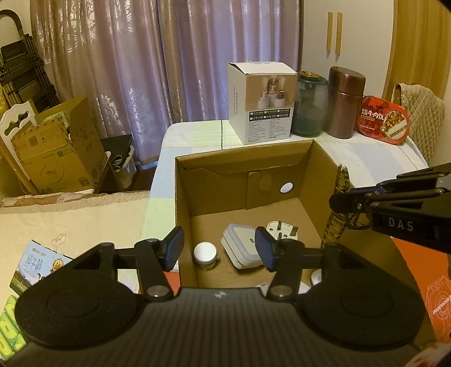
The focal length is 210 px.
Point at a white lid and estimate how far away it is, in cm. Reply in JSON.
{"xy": [205, 254], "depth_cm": 27.0}
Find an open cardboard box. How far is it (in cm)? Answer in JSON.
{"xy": [245, 157], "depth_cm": 28.9}
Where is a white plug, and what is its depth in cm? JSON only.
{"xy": [282, 230], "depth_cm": 30.8}
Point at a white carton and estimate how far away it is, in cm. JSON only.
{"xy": [262, 102], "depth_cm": 44.4}
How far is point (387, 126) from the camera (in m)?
0.491
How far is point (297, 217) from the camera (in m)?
0.346
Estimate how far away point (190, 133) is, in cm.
56.2
